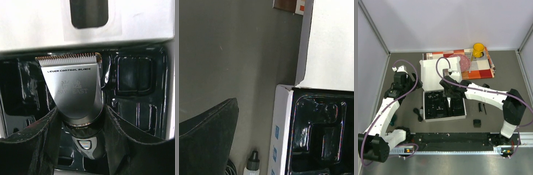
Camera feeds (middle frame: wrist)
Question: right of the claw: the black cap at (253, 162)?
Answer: Nope.

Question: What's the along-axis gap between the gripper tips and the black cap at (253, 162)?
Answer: I'd say 1.1 centimetres.

